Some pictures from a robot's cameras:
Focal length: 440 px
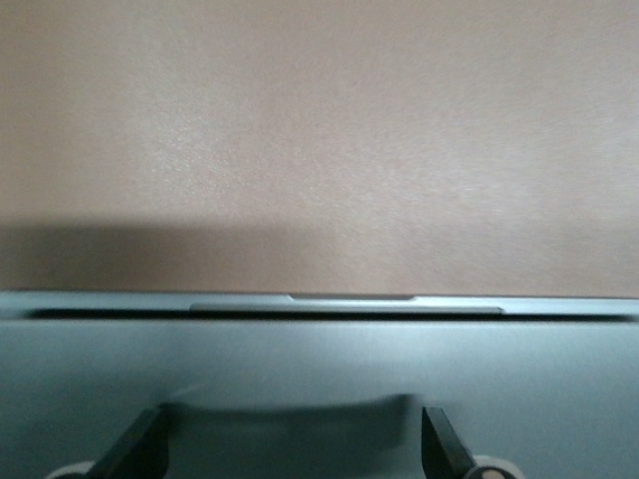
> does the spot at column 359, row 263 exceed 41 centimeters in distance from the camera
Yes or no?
No.
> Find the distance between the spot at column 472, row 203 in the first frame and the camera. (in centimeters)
About 20 centimeters.
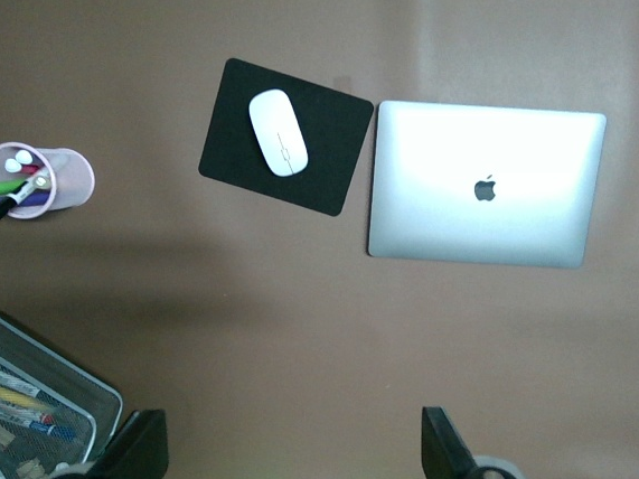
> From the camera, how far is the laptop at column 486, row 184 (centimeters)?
About 59 centimeters.
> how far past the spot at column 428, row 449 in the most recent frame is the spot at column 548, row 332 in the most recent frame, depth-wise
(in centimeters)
About 49 centimeters.
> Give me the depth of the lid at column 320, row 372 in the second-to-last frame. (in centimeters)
About 16 centimeters.
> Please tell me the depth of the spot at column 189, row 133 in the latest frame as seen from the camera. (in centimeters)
About 60 centimeters.
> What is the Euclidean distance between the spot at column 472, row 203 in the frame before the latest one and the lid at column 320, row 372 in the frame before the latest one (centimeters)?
About 10 centimeters.
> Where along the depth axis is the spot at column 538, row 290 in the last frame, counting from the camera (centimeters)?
About 62 centimeters.
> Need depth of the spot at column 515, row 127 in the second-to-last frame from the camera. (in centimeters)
About 20 centimeters.
